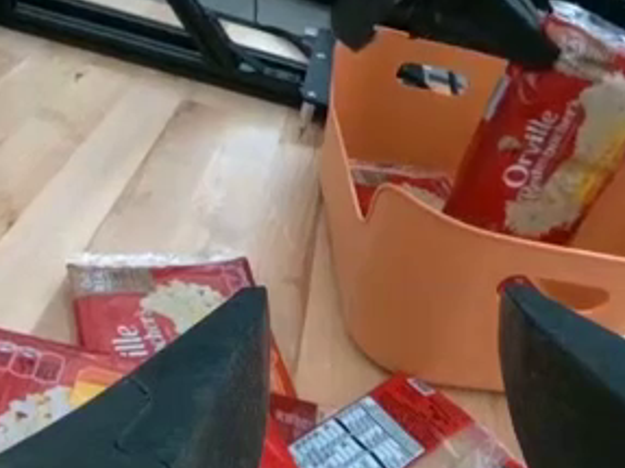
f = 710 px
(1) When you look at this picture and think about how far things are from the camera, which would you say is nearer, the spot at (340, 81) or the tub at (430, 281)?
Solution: The tub at (430, 281)
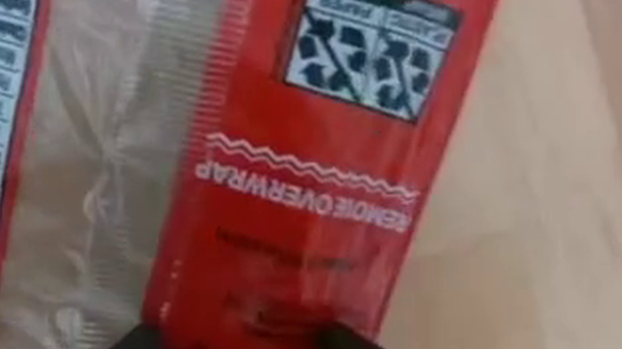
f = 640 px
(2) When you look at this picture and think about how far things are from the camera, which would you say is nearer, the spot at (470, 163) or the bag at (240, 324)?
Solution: The bag at (240, 324)
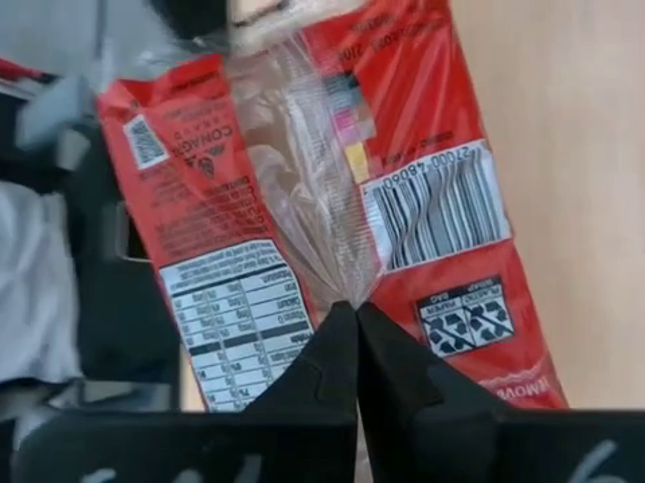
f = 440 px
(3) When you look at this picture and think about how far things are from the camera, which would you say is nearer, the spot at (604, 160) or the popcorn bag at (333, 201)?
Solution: The popcorn bag at (333, 201)
